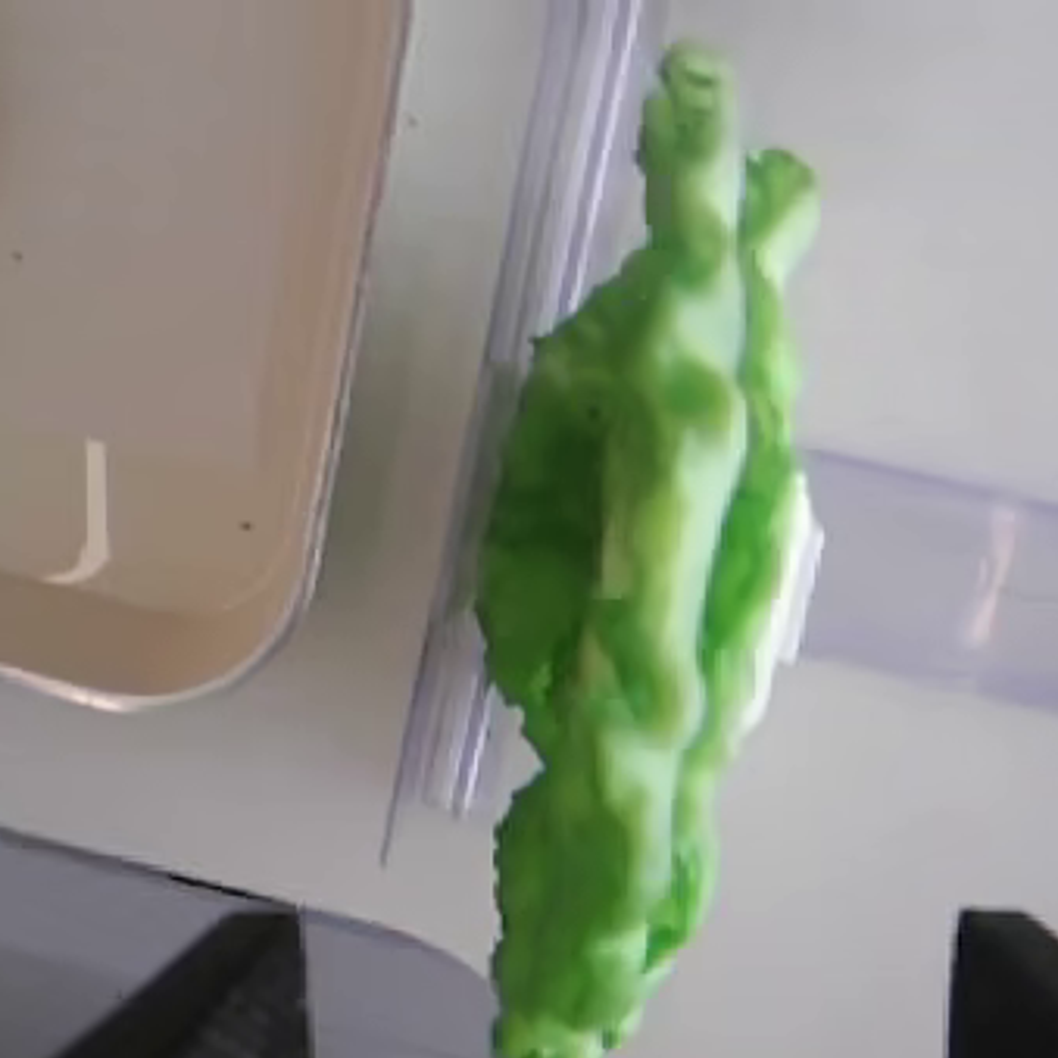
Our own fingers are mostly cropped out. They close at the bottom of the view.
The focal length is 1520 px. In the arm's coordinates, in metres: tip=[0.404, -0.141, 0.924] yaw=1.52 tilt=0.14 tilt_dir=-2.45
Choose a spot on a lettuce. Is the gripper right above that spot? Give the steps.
Lettuce: pixel (641, 675)
Where the gripper would land: (640, 932)
Offset right in the picture ≈ 0.000 m
Offset up in the picture ≈ 0.024 m
Picture right, in the arm's axes = (cos(yaw), sin(yaw)) = (cos(1.52), sin(1.52)) = (0.051, 0.999)
Picture up, in the arm's axes = (-sin(yaw), cos(yaw)) = (-0.999, 0.051)
Move = offset right * picture right + offset up * picture up = 0.000 * (0.051, 0.999) + 0.024 * (-0.999, 0.051) = (-0.024, 0.001) m
Target = tip + move = (0.404, -0.141) + (-0.024, 0.001) = (0.380, -0.140) m
Length of the move = sqrt((-0.024)^2 + 0.001^2) = 0.024 m
Lined up (within 0.02 m)? 0.024 >= 0.02, so no
